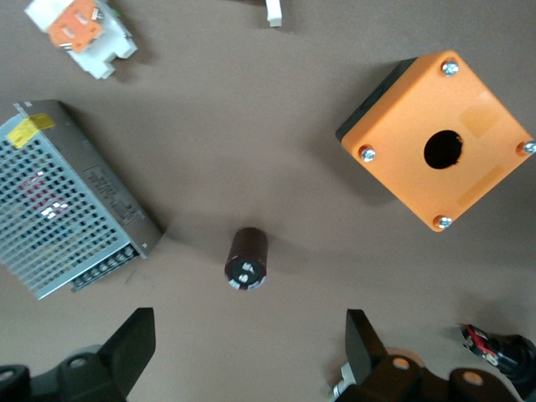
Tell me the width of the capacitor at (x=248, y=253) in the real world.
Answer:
2.8 centimetres.
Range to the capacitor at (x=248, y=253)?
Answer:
22.8 centimetres.
